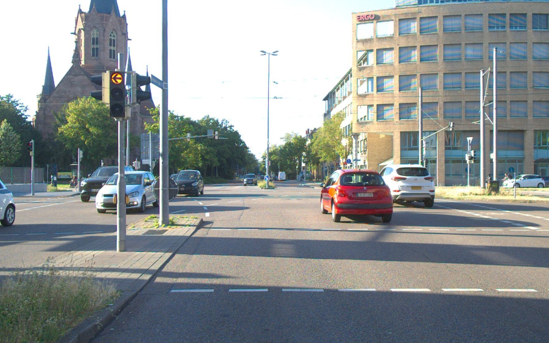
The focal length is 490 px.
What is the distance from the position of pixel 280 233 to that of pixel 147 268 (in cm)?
452

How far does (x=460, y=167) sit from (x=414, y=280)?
6040 centimetres

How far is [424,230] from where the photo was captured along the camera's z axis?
40.4 feet

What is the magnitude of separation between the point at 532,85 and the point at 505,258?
6184cm

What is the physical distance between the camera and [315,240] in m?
10.7

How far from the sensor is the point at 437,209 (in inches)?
721

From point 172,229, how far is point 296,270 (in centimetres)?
585

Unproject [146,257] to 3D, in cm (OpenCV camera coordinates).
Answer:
(-224, 143, 860)

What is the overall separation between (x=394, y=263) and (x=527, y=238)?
476 centimetres

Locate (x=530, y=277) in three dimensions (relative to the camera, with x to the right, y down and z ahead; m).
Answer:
(3.69, 1.45, 7.05)

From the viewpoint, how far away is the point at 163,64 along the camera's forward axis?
1300cm

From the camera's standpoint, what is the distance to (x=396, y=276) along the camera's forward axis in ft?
23.3

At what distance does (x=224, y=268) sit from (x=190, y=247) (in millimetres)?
2284

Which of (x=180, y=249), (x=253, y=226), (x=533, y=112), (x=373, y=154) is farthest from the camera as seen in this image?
(x=373, y=154)

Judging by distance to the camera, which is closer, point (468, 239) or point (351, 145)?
point (468, 239)

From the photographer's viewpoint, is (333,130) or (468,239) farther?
(333,130)

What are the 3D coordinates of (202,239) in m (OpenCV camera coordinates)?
(-1.56, 1.41, 10.59)

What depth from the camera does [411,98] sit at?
63.6m

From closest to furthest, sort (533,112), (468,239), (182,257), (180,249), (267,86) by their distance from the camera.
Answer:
(182,257)
(180,249)
(468,239)
(267,86)
(533,112)

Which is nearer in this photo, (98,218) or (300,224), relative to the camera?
(300,224)

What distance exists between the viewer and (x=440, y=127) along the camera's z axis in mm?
62748

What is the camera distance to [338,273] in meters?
7.22

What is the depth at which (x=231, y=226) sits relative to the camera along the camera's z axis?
13.2m
